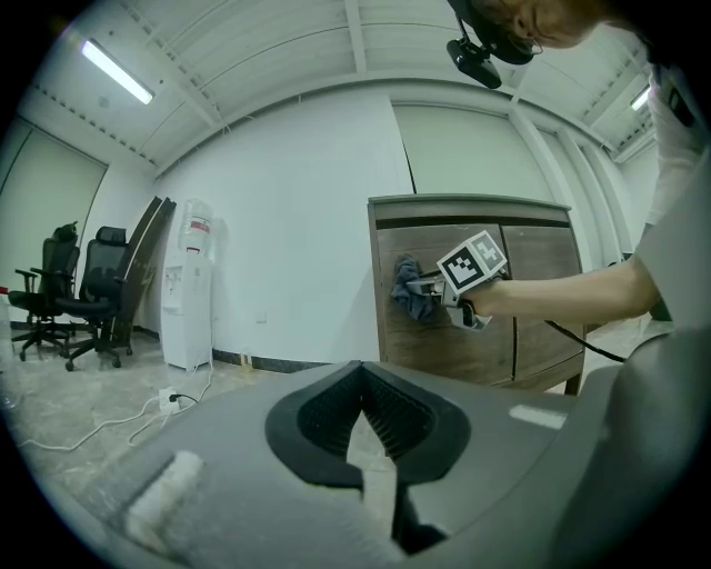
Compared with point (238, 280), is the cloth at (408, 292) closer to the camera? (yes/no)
Yes.
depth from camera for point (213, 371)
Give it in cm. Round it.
Approximately 83 cm.
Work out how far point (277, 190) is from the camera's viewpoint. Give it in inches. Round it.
Approximately 43 in.
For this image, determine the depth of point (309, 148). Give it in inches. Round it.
Approximately 43 in.
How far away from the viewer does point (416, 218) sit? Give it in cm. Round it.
Approximately 41 cm.
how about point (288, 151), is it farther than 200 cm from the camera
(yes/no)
No.
